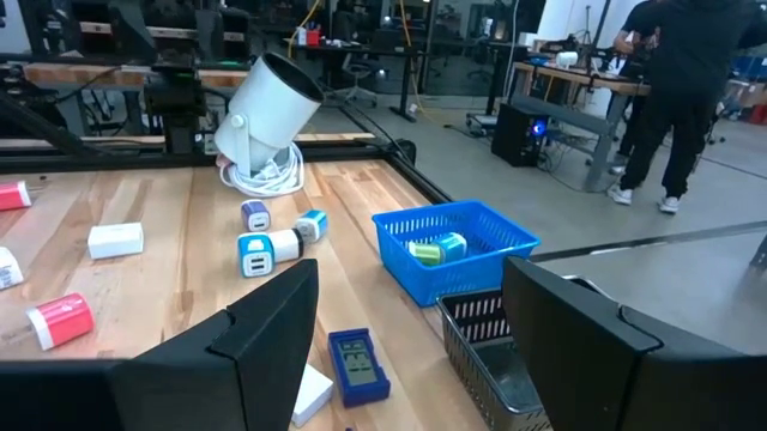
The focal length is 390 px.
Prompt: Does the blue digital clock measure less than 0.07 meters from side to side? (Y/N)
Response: Y

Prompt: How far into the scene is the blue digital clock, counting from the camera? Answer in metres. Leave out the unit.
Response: 0.293

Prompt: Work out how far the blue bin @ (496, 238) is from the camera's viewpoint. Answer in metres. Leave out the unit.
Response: 0.464

